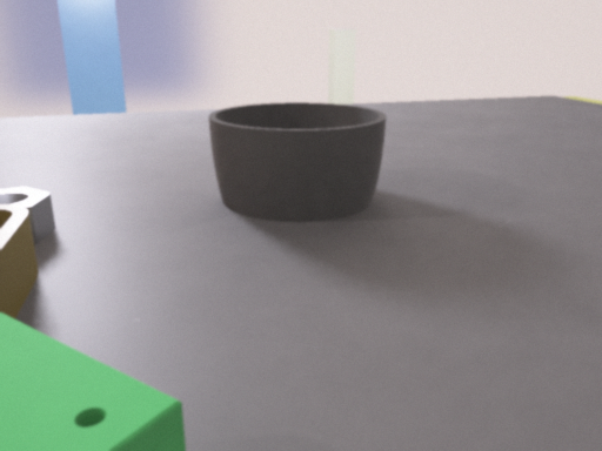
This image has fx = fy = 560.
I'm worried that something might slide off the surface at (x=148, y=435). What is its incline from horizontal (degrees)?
89
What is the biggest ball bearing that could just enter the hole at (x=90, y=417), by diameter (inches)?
0.2
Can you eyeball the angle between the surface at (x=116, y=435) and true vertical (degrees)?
89
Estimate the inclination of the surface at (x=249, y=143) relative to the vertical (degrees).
2
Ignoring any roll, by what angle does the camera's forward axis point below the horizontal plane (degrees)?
20
